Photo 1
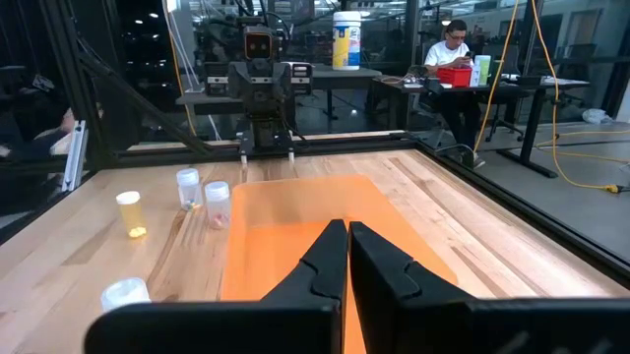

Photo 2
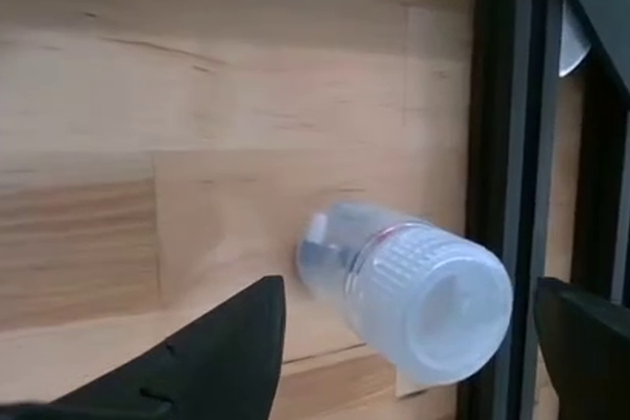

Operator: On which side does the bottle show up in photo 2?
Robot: Right.
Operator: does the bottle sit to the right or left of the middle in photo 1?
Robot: Left.
